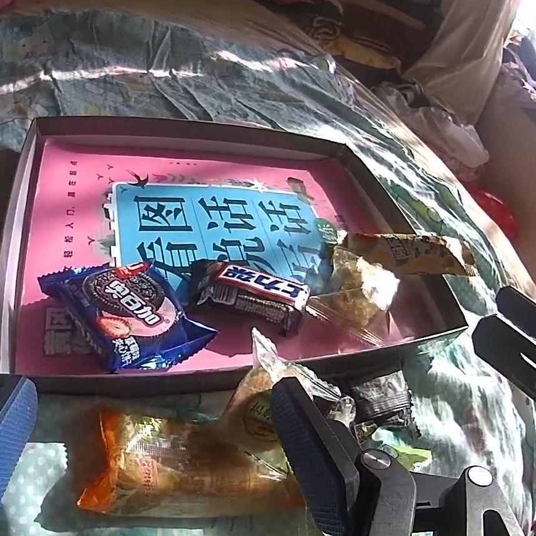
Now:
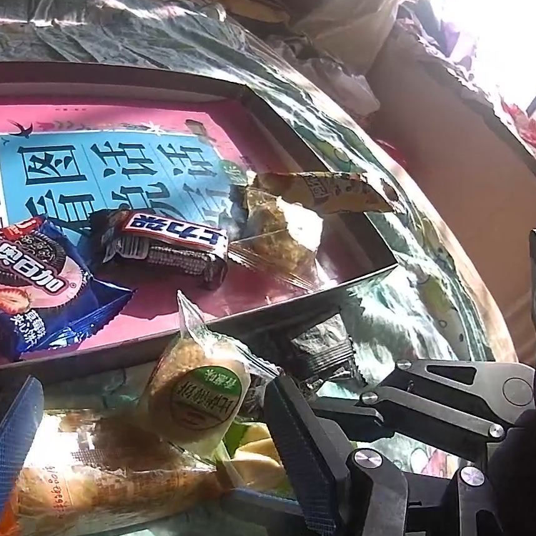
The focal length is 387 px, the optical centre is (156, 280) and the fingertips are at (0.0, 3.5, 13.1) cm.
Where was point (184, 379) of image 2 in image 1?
[255, 399]
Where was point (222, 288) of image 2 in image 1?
[298, 336]
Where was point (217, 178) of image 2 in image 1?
[310, 235]
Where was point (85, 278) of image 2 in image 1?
[178, 317]
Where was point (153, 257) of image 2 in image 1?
[240, 304]
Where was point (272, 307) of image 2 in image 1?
[339, 356]
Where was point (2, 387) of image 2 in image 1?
[98, 392]
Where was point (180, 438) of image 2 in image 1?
[254, 449]
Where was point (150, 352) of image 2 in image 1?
[226, 381]
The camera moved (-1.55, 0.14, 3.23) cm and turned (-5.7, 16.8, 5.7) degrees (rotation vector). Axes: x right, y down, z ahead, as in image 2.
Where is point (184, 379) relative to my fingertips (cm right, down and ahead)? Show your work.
Match in image 1: (255, 399)
Lens distortion: too large to triangulate
Depth by eye ≈ 12.2 cm
Right of the camera = (x - centre x) * depth / focal length = (184 - 156) * 12.2 / 387 = 0.9 cm
Down from the camera = (y - centre y) * depth / focal length = (379 - 280) * 12.2 / 387 = 3.1 cm
Offset = (right, down, depth) - fingertips = (0.9, 3.1, 12.2) - (0.0, 3.5, 13.1) = (0.9, -0.4, -0.9) cm
Between the fingers? yes
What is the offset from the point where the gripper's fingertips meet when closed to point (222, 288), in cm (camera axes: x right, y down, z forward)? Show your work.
Match in image 1: (298, 336)
Lens distortion: too large to triangulate
Depth by eye ≈ 20.8 cm
Right of the camera = (x - centre x) * depth / focal length = (222 - 156) * 20.8 / 387 = 3.5 cm
Down from the camera = (y - centre y) * depth / focal length = (288 - 280) * 20.8 / 387 = 0.4 cm
Offset = (right, down, depth) - fingertips = (3.5, 0.4, 20.8) - (0.0, 3.5, 13.1) = (3.5, -3.1, 7.7) cm
Between the fingers? no
